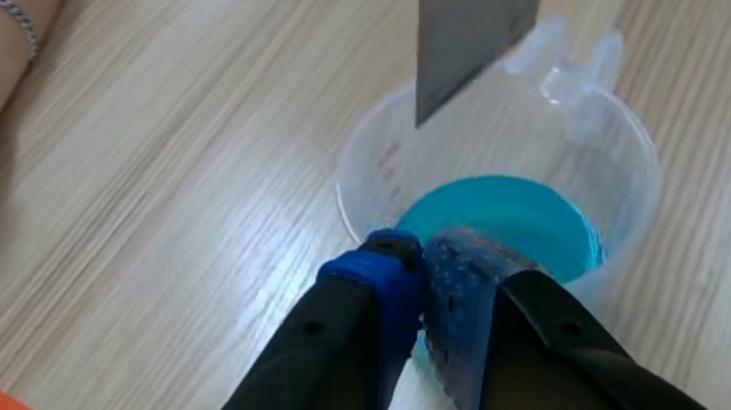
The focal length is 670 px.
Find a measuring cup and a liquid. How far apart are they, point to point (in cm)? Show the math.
Measuring cup: pixel (543, 121), depth: about 23.3 cm
Liquid: pixel (521, 214), depth: about 26.0 cm
Gap in the image plane: about 3.2 cm
Depth gap = 26.0 - 23.3 = 2.7 cm
Distance = sqrt(gap in the image plane^2 + depth gap^2) = sqrt(3.2^2 + 2.7^2) = 4.2 cm
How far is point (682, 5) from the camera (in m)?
0.348
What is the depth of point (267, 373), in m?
0.081
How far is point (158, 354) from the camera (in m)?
0.276
